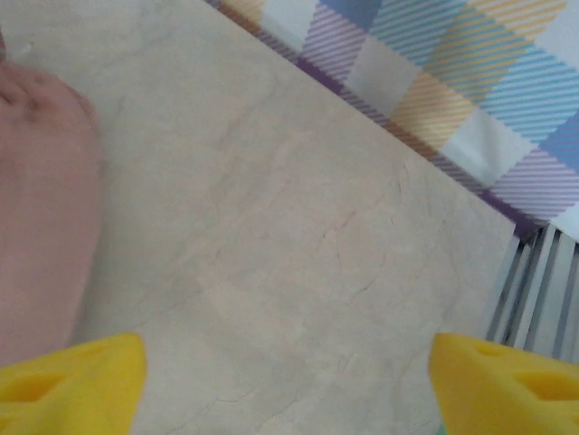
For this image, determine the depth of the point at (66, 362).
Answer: 7.4 centimeters
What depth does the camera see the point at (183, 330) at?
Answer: 29.0 centimeters
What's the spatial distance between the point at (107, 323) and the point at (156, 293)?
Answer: 4.3 centimeters
